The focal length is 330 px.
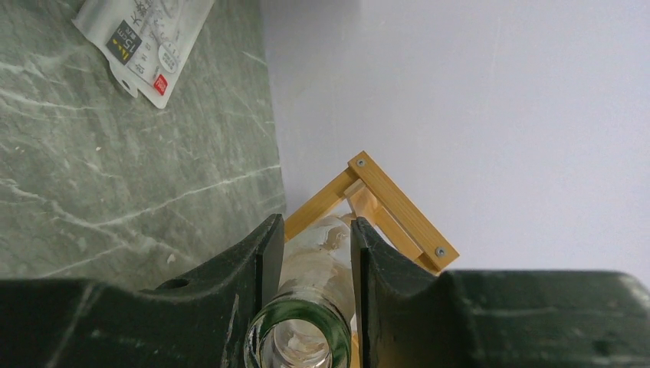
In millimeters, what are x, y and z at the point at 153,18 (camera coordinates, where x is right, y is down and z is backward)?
(-136, -126, -252)

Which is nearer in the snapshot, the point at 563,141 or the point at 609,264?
the point at 563,141

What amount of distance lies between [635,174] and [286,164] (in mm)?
472

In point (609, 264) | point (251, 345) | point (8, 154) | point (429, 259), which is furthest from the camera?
point (609, 264)

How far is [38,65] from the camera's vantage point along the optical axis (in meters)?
0.182

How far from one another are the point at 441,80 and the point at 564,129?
16.8 cm

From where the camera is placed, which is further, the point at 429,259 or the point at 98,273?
the point at 429,259

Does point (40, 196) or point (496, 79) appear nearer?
point (40, 196)

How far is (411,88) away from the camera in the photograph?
439 millimetres

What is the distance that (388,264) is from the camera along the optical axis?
8.7 cm

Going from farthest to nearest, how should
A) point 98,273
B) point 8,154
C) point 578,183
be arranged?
point 578,183 → point 98,273 → point 8,154

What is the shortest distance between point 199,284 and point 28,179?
175 millimetres

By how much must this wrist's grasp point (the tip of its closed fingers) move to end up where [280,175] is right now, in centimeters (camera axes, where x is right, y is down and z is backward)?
(-7.3, -3.0, -37.4)

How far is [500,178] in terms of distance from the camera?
1.515ft

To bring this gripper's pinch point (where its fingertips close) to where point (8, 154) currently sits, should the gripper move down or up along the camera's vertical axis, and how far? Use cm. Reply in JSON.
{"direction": "up", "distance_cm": 3.3}

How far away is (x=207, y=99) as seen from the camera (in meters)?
0.330

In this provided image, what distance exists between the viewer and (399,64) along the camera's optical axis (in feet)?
1.408

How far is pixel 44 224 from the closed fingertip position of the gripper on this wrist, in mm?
163

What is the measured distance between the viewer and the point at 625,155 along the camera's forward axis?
1.361 feet

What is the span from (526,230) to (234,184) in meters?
0.417

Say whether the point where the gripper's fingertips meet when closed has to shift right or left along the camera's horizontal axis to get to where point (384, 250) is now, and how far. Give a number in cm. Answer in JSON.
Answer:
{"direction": "right", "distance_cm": 2.2}

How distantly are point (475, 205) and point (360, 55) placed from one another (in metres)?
0.270

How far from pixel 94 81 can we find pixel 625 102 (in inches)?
21.10

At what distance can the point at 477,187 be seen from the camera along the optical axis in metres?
0.475

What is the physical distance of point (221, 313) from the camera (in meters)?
0.067

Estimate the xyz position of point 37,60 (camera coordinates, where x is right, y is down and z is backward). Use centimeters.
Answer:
(-16.2, -6.7, -18.1)

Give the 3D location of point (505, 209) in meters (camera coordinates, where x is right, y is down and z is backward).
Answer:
(0.252, 0.039, -0.479)
